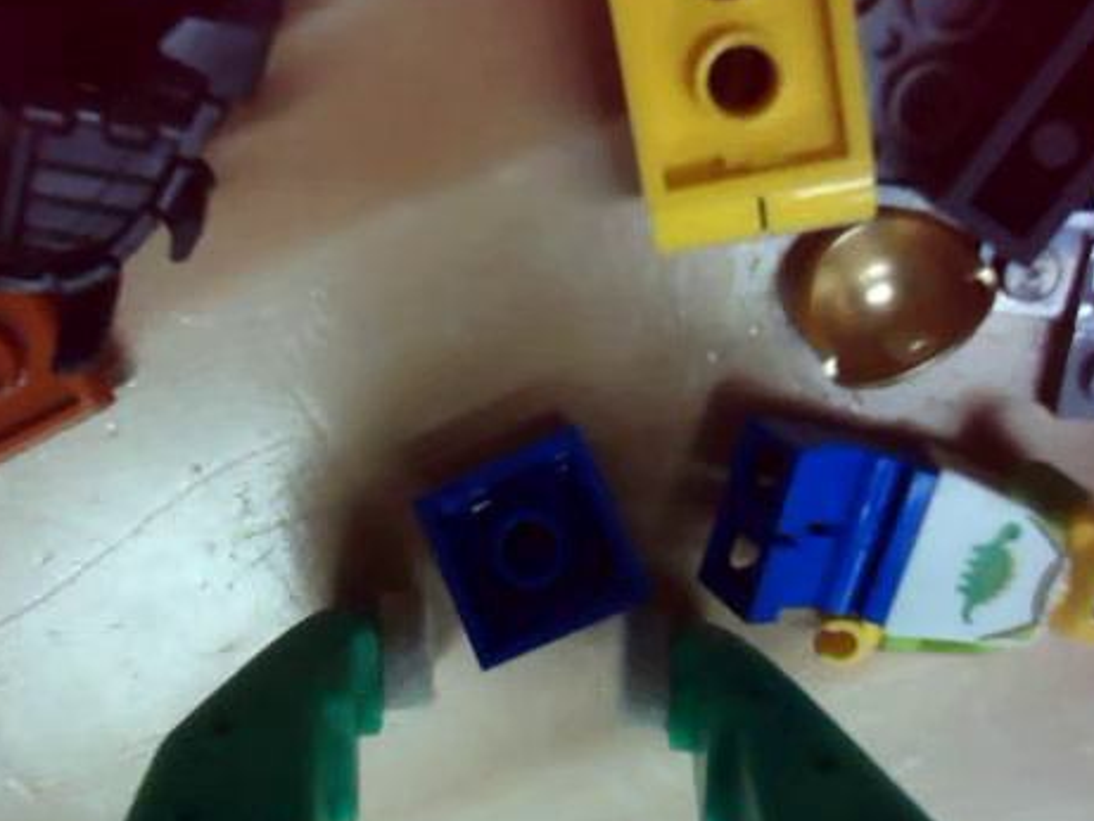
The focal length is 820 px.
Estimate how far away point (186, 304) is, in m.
0.12
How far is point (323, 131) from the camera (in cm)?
11.2
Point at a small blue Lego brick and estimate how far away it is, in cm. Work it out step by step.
Pixel: (535, 554)
Opposite edges: (493, 462), (568, 631)
Size in pixels = √((568 - 493)² + (631 - 462)²) = 185 px
Physical size ≈ 2.7 cm
Depth = focal length · physical size / size in pixels = 820 · 2.7 / 185 = 12.0 cm
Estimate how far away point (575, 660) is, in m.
0.14
